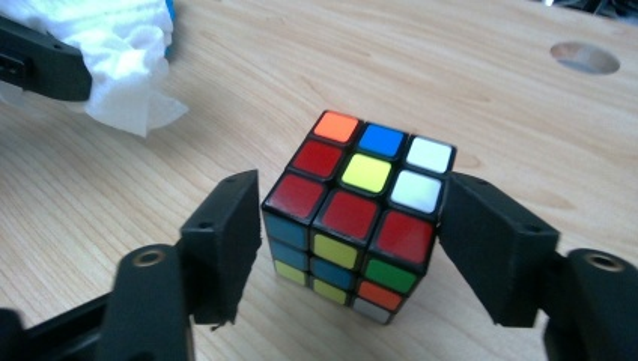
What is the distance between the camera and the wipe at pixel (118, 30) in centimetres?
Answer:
The camera is 15.1 centimeters from the wipe at pixel (118, 30).
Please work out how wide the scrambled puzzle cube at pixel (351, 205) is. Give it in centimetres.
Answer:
Close to 4.8 centimeters.
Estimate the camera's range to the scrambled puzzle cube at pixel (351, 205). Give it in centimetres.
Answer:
Roughly 9.2 centimeters from the viewpoint.
